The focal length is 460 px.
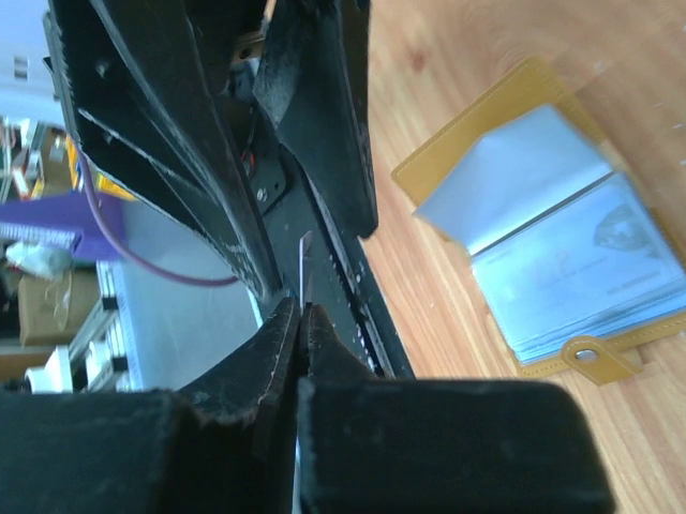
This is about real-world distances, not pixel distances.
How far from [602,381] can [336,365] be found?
0.710ft

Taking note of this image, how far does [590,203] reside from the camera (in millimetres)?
244

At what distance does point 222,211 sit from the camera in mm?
135

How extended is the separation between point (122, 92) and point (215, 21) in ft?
0.14

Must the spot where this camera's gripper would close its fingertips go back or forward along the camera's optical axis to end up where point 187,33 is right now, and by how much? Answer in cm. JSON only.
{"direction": "back", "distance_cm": 4.2}

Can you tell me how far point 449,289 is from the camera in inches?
12.55

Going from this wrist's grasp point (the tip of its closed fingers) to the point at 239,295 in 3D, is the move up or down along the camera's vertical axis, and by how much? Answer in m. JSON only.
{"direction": "down", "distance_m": 0.025}

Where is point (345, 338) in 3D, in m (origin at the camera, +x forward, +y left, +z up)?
(0.390, -0.002, -0.069)

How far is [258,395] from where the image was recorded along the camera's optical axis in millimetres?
74

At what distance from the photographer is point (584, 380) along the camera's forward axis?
257 millimetres

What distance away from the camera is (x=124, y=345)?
76.0 cm

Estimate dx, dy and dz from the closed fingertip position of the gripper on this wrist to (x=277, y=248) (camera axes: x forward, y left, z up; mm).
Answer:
(305, 52, 25)

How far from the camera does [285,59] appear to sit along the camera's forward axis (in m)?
0.16

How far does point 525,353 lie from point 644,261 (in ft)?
0.26

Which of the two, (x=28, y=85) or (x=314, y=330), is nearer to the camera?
(x=314, y=330)

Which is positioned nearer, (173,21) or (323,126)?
(173,21)

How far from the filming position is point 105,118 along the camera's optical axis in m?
0.13

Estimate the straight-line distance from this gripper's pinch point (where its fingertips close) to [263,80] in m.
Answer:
0.09

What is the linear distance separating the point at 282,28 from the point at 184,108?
0.06 m

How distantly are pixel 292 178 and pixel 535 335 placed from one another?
267mm

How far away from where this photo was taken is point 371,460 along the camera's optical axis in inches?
1.21

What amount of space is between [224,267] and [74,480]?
514mm

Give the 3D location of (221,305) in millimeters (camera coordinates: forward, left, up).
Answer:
(537, 144, -58)

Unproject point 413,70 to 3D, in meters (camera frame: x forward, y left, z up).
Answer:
(0.344, -0.052, 0.139)

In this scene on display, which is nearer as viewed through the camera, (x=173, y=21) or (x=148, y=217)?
(x=173, y=21)

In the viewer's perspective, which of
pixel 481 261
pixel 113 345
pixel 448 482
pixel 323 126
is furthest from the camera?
pixel 113 345

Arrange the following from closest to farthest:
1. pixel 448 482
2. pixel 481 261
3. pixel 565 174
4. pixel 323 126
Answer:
pixel 448 482 → pixel 323 126 → pixel 565 174 → pixel 481 261
